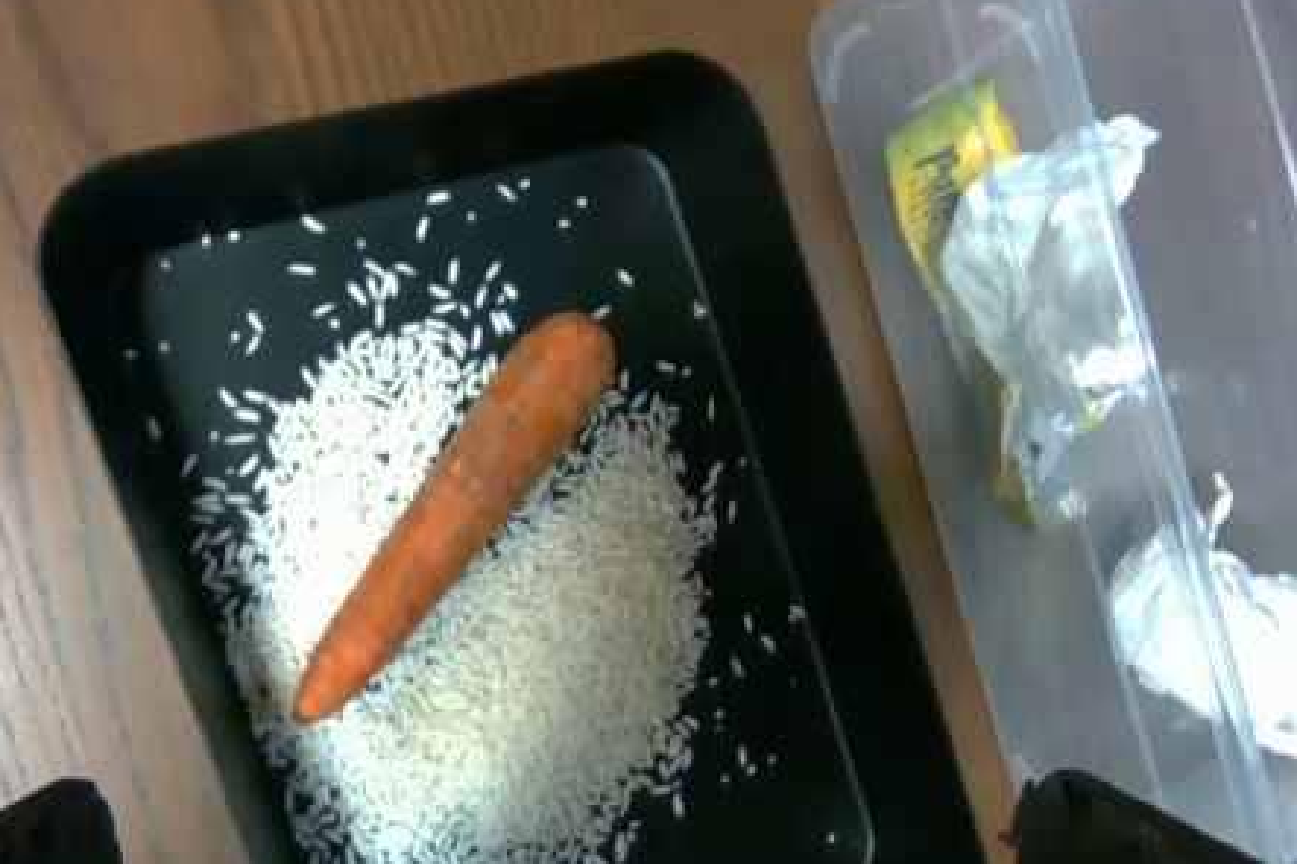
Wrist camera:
Query: Okay, and how long is the carrot? Give it in meters.
Result: I'd guess 0.12m.
Query: Looking at the picture, what's the actual width of the carrot? Give it in meters.
Result: Maybe 0.02m.
